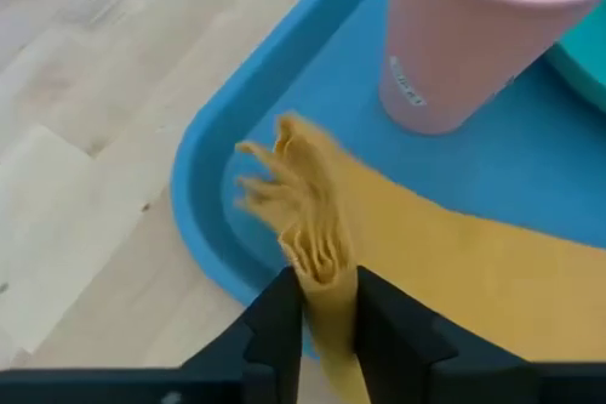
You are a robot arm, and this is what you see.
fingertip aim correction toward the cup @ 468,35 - 5.5 centimeters right, 6.6 centimeters up.
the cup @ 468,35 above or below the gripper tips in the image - Above.
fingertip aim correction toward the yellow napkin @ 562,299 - 12.2 centimeters right, 4.8 centimeters down.
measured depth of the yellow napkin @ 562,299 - 18.5 centimeters.
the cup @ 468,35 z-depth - 13.8 centimeters.
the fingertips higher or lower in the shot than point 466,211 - Lower.
